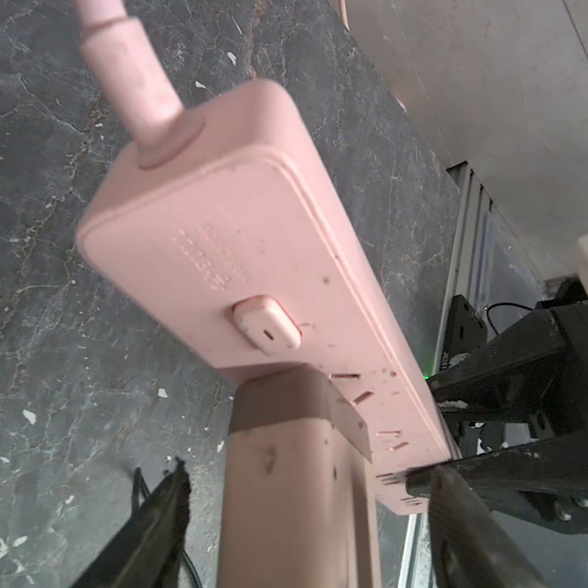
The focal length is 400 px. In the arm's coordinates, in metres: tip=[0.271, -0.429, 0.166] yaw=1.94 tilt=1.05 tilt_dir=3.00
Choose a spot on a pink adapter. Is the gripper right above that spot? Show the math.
Pink adapter: at (296, 517)
Going straight down, the gripper lands at: (309, 497)
Offset right in the picture ≈ -0.015 m
Offset up in the picture ≈ -0.002 m
Picture right, in the arm's axes = (cos(yaw), sin(yaw)) = (cos(1.94), sin(1.94)) = (-0.361, 0.933)
Picture up, in the arm's axes = (-sin(yaw), cos(yaw)) = (-0.933, -0.361)
Move = offset right × picture right + offset up × picture up = -0.015 × (-0.361, 0.933) + (-0.002) × (-0.933, -0.361) = (0.007, -0.013) m
Goal = tip + move = (0.271, -0.429) + (0.007, -0.013) = (0.278, -0.442) m
Distance to move = √(0.007² + (-0.013)²) = 0.015 m
Lined up (within 0.02 m)? 0.015 < 0.02, so yes
